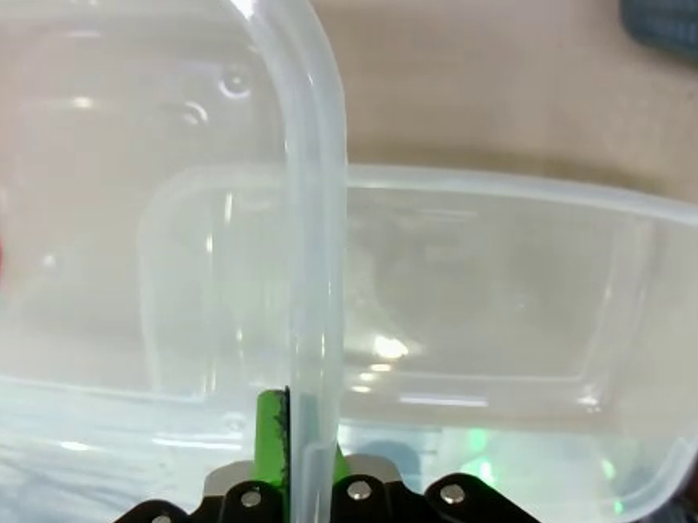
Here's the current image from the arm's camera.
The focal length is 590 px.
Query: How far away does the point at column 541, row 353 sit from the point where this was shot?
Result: Approximately 15.7 inches.
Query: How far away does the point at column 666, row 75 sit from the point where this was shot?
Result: Approximately 12.8 inches.
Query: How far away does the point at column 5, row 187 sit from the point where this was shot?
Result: Approximately 13.0 inches.
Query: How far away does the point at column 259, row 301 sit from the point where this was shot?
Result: Approximately 14.0 inches.
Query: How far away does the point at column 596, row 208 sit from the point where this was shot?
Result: Approximately 14.1 inches.
